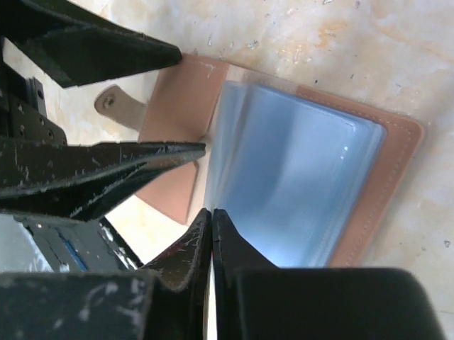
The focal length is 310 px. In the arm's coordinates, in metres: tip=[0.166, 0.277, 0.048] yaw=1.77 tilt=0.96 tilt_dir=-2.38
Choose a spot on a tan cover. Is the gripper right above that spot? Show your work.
Tan cover: at (181, 109)
Going straight down, the gripper lands at: (250, 203)
Error right in the picture ≈ -0.053 m
Error up in the picture ≈ 0.056 m
Picture right, in the arm's axes = (cos(yaw), sin(yaw)) = (cos(1.77), sin(1.77)) = (-0.198, 0.980)
Picture up, in the arm's axes = (-sin(yaw), cos(yaw)) = (-0.980, -0.198)
Move = error right × picture right + error up × picture up = -0.053 × (-0.198, 0.980) + 0.056 × (-0.980, -0.198) = (-0.044, -0.063) m
New position = tip + move = (0.166, 0.277) + (-0.044, -0.063) = (0.122, 0.214) m
Length of the move = √((-0.044)² + (-0.063)²) = 0.077 m
Lined up (within 0.02 m)? 0.077 ≥ 0.02, so no
